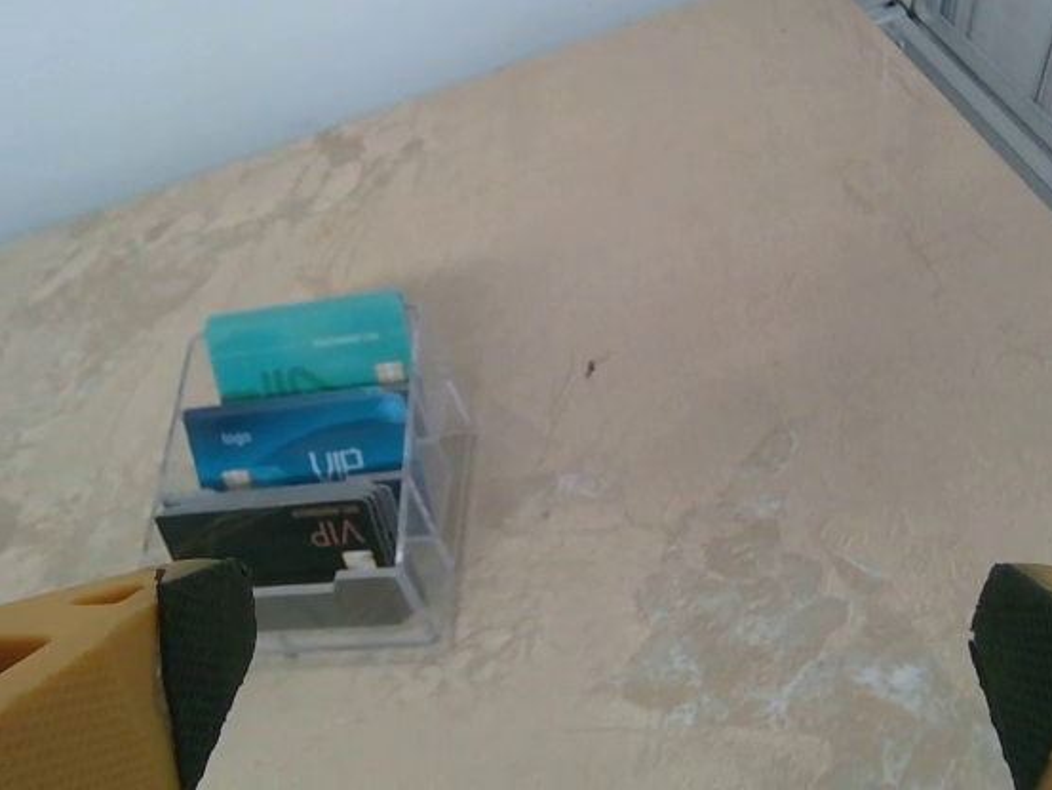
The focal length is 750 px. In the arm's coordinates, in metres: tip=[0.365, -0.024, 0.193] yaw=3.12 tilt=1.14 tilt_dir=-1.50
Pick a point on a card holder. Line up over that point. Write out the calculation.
Card holder: at (389, 598)
Going straight down, the gripper lands at: (726, 785)
Offset right in the image ≈ -0.110 m
Offset up in the image ≈ 0.056 m
Image right, in the arm's axes = (cos(yaw), sin(yaw)) = (cos(3.12), sin(3.12)) = (-1.000, 0.022)
Image up, in the arm's axes = (-sin(yaw), cos(yaw)) = (-0.022, -1.000)
Move = offset right × image right + offset up × image up = -0.110 × (-1.000, 0.022) + 0.056 × (-0.022, -1.000) = (0.109, -0.058) m
Goal = tip + move = (0.365, -0.024) + (0.109, -0.058) = (0.474, -0.082) m
Length of the move = √(0.109² + (-0.058)²) = 0.123 m
Lined up before the move (within 0.02 m)? 0.123 ≥ 0.02, so no
